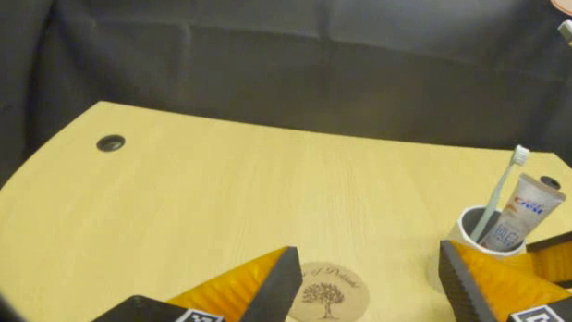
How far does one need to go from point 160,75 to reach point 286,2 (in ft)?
1.18

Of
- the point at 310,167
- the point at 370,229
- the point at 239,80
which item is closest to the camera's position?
the point at 370,229

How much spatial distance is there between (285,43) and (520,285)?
0.59m

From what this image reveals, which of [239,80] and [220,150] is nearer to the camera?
[220,150]

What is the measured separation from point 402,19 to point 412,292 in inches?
21.33

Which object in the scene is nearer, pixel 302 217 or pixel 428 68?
pixel 302 217

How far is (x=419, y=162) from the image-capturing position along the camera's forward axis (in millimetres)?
499

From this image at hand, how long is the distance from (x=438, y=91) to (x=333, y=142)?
0.27 m

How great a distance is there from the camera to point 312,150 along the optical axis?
1.689ft

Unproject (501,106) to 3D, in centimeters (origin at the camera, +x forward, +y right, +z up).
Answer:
(53.7, 49.1, 13.1)

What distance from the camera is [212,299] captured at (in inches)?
4.01

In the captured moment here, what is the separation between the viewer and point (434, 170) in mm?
477

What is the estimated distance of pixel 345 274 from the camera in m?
0.30

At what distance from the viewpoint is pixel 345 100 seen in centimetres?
60.4

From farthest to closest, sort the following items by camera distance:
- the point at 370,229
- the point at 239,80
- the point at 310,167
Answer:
the point at 239,80 → the point at 310,167 → the point at 370,229

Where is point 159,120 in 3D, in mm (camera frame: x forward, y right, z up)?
(567, -265, 81)

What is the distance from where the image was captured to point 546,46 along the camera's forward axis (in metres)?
0.43

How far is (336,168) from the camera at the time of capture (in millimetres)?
472

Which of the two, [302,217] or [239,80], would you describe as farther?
[239,80]

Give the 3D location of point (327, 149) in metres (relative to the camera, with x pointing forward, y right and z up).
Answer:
(0.520, 0.073, 0.023)

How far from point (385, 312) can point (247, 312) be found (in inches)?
8.81

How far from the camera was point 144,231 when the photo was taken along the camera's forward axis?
32.7cm

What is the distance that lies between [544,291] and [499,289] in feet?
0.06
